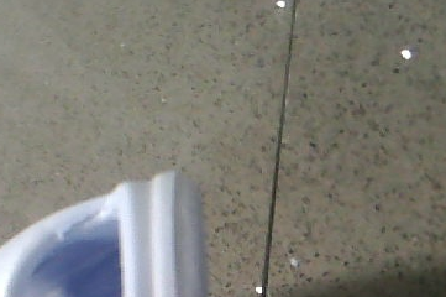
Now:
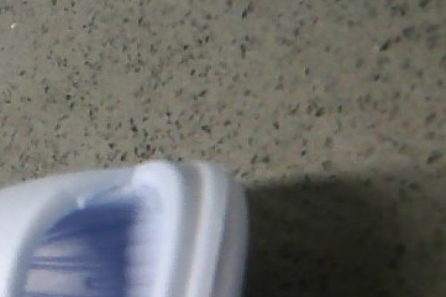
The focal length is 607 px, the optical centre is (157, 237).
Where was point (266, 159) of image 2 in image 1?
hidden
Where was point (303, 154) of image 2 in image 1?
hidden
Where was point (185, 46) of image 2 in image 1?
hidden
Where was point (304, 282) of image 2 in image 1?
out of view
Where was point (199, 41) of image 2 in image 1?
hidden
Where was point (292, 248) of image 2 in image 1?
out of view
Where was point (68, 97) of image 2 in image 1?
hidden
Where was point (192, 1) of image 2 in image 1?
hidden
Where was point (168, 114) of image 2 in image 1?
hidden
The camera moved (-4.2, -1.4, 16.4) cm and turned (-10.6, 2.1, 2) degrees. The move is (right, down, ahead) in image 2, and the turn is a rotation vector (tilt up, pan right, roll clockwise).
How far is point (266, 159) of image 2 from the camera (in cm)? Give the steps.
Match in image 1: hidden, so can't triangulate
Depth by eye: about 17.2 cm
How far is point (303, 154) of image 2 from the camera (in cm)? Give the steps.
Match in image 1: hidden, so can't triangulate
Depth by eye: about 16.5 cm
